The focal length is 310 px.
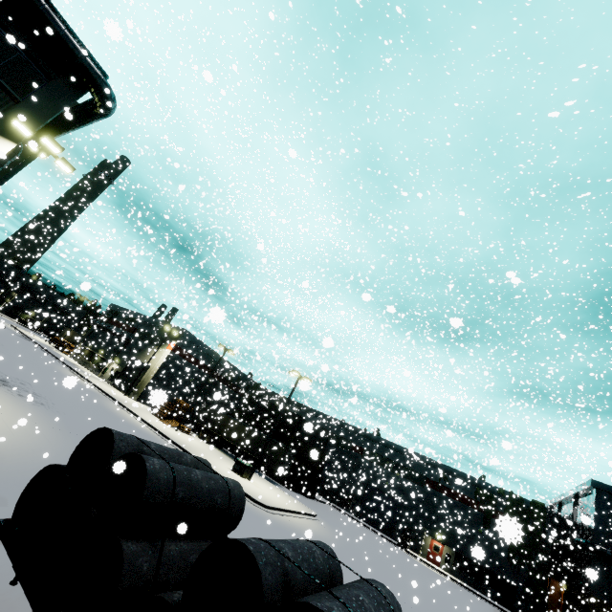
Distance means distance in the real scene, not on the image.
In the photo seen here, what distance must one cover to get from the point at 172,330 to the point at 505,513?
4668cm

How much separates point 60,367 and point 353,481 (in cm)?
4050

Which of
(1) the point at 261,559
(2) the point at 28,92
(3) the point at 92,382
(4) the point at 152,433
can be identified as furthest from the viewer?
(3) the point at 92,382

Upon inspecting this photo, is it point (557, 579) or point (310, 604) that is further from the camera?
point (557, 579)

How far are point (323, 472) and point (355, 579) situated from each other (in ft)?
107

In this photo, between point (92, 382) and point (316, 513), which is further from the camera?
point (92, 382)

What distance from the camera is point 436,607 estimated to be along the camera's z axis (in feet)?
61.9

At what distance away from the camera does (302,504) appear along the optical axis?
28.5 metres

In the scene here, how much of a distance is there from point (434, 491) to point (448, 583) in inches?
422

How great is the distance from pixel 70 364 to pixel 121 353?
700 cm

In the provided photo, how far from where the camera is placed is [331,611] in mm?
2494

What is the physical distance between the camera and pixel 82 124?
17172 mm

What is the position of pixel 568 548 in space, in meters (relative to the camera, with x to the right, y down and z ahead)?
(31.42, 29.01, 36.62)

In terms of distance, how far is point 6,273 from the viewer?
72812mm

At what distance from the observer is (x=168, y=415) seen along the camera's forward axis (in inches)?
1384

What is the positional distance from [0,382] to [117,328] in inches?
1465

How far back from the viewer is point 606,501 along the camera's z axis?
33.3 metres

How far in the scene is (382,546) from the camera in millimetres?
30875

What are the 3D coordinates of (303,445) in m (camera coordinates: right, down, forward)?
(-0.31, 17.76, 39.06)

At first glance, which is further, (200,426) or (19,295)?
(19,295)

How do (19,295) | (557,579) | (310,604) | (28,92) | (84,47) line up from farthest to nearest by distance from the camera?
(19,295) > (557,579) > (84,47) > (28,92) > (310,604)

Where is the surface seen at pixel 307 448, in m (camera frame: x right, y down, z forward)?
(0.18, 17.94, 38.66)

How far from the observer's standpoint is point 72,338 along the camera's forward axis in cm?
6212
